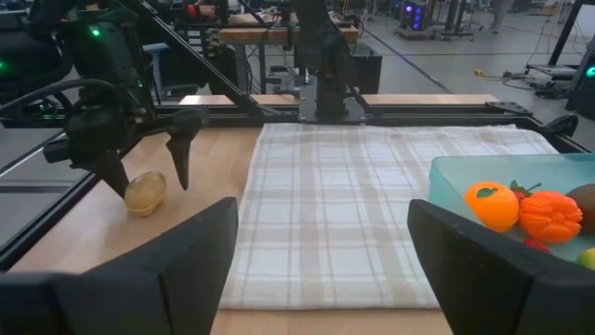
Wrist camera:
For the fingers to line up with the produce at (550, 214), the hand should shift 24.3 centimetres right.
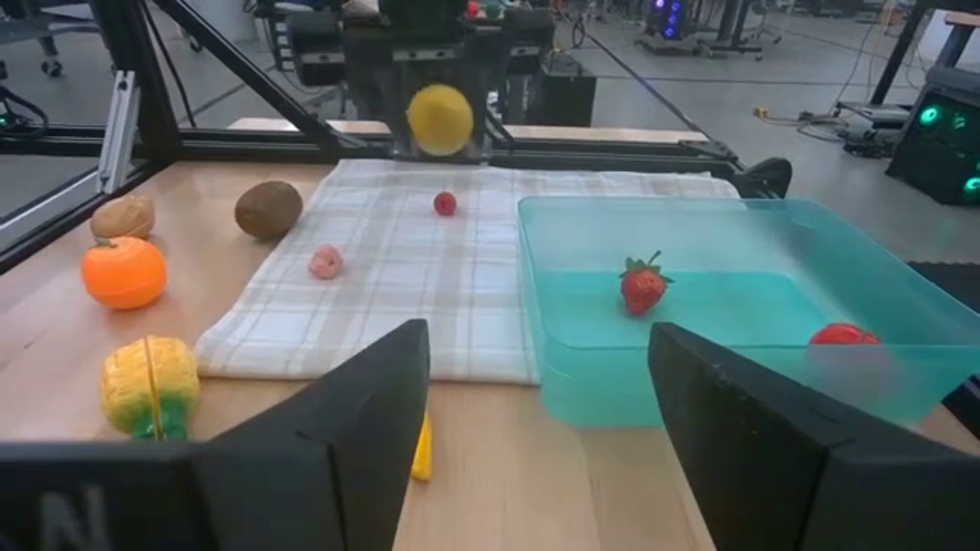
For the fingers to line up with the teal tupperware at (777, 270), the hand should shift 24.8 centimetres right.
